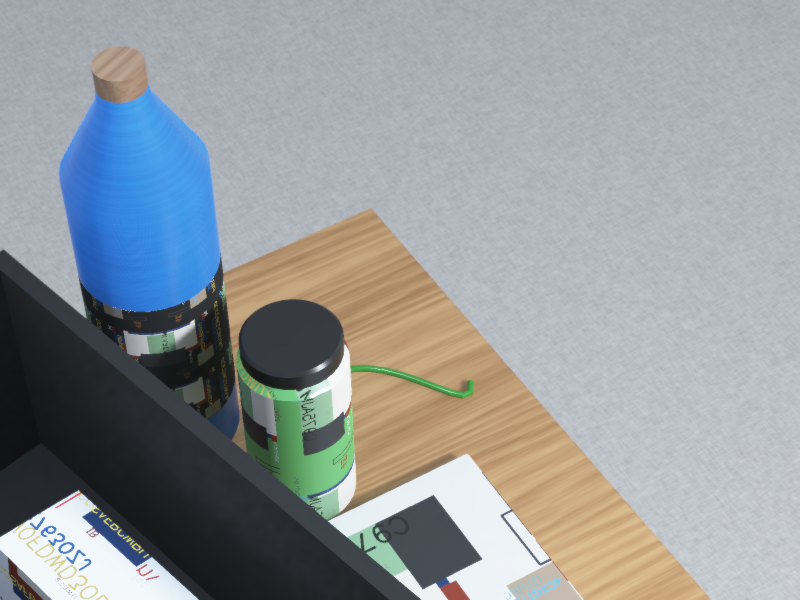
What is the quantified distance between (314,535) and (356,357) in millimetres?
322

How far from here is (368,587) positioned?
1029mm

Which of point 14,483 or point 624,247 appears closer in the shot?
point 14,483

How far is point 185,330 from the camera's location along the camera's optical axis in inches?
47.25

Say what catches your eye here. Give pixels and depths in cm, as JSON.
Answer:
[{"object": "bottle", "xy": [150, 237], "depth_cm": 113.4}]

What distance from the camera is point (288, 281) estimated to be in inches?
55.36

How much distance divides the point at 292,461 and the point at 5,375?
7.62 inches

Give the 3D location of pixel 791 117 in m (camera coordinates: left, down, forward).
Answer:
(-0.576, -0.269, 2.894)

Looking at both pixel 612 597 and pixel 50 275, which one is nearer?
pixel 612 597

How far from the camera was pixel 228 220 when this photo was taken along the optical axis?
2.767 metres

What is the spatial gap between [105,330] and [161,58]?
1855mm

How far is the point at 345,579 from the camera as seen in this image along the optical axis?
1.046 meters

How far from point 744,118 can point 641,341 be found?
47.4 centimetres

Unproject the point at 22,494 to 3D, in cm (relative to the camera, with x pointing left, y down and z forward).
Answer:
(24.5, 12.6, 127.7)

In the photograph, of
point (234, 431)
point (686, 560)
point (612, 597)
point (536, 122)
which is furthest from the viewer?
point (536, 122)

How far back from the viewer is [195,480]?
113.1cm

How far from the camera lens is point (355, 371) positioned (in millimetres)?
1345

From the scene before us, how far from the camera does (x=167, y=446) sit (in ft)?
3.724
